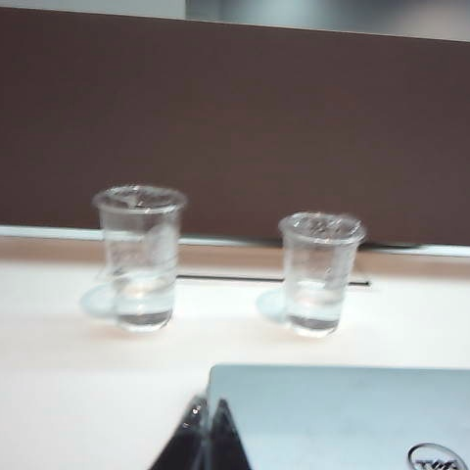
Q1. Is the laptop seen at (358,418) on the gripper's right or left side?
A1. right

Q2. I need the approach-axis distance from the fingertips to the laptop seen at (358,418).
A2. 18 centimeters

